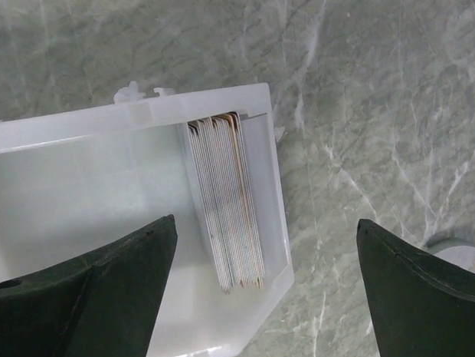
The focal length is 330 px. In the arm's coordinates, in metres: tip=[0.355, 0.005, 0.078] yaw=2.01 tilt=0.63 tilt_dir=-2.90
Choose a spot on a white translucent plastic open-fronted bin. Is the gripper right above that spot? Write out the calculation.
White translucent plastic open-fronted bin: at (62, 180)
Spot straight below the gripper: (261, 213)
Gap right in the image ~ -0.113 m
Gap up in the image ~ 0.008 m
Image right, in the arm's axes = (cos(yaw), sin(yaw)) = (cos(2.01), sin(2.01)) = (-0.425, 0.905)
Image up, in the arm's axes = (-sin(yaw), cos(yaw)) = (-0.905, -0.425)
Move = gap right * image right + gap up * image up = -0.113 * (-0.425, 0.905) + 0.008 * (-0.905, -0.425) = (0.041, -0.106) m
New position = tip + move = (0.355, 0.005) + (0.041, -0.106) = (0.396, -0.101) m
Distance to move = sqrt(0.041**2 + (-0.106)**2) = 0.114 m
Lined up (within 0.02 m)? 0.114 >= 0.02, so no
